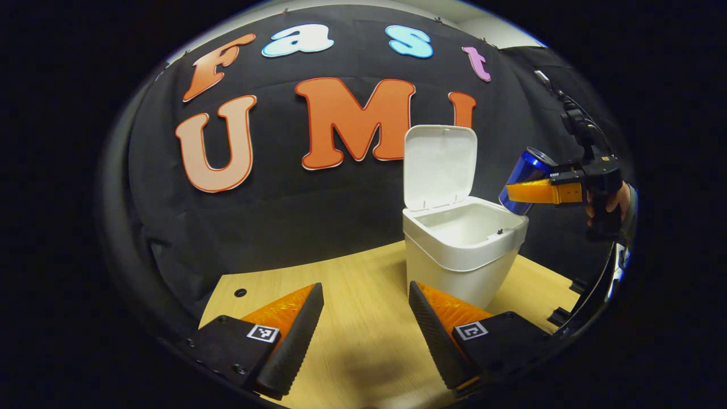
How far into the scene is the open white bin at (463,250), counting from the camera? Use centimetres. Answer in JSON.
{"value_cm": 20.8}
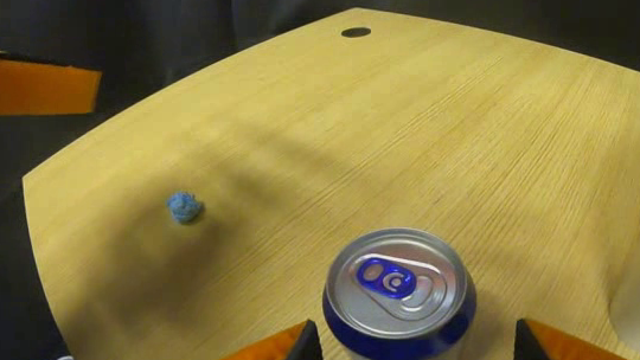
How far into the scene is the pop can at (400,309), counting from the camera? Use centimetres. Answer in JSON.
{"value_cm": 12.7}
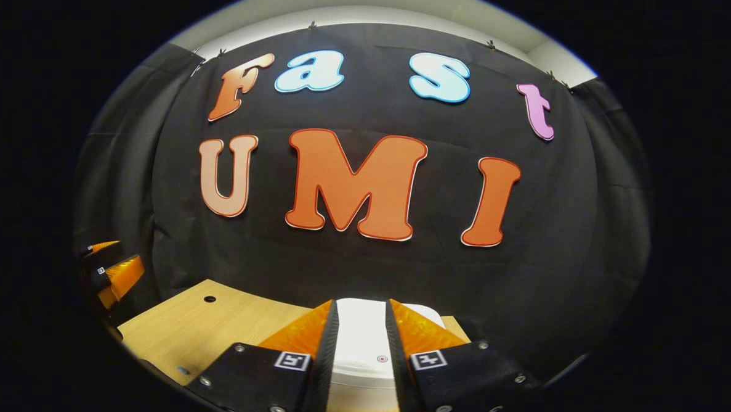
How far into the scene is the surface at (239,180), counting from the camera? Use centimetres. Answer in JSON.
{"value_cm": 51.3}
